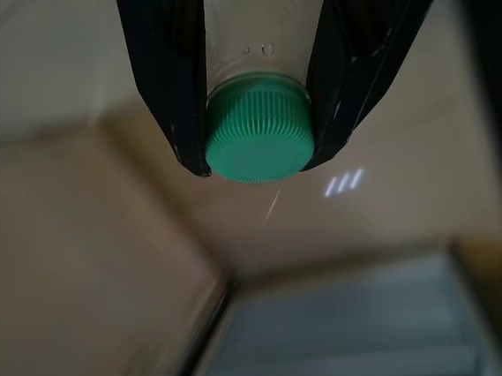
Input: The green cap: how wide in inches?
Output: 1.0 inches
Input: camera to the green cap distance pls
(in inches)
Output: 3.2 inches
